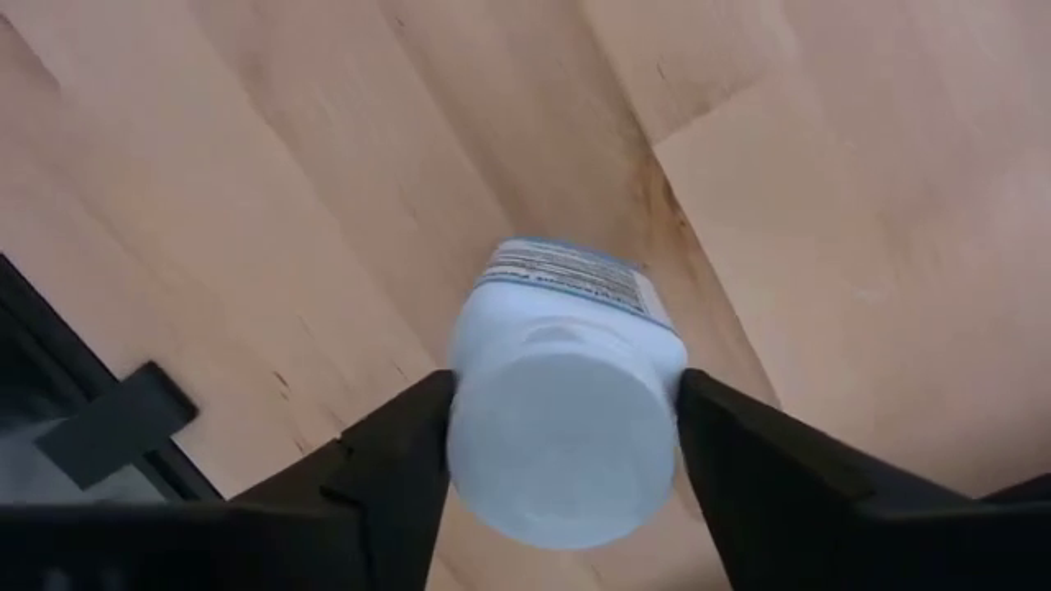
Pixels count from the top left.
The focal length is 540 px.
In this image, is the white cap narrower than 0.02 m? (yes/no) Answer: no
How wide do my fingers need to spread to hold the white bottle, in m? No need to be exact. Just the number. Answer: 0.04
